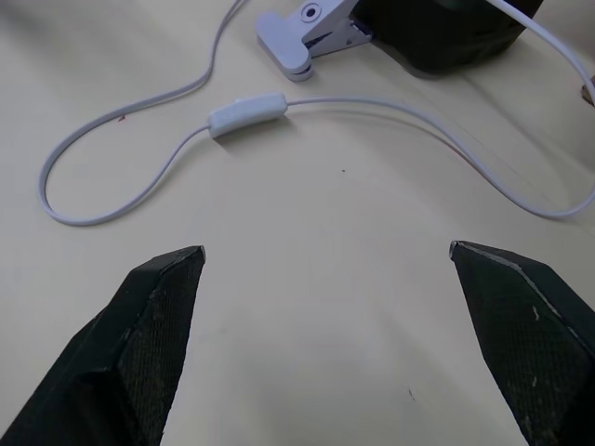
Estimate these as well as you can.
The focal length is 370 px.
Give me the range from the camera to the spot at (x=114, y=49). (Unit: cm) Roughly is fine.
30 centimetres
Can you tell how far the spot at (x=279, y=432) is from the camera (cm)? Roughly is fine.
14 centimetres
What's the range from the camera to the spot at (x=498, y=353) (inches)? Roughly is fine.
3 inches
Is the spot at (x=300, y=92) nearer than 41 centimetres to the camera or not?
Yes
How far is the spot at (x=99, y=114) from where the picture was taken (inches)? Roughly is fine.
10 inches
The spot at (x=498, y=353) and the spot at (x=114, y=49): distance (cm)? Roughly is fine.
34 centimetres
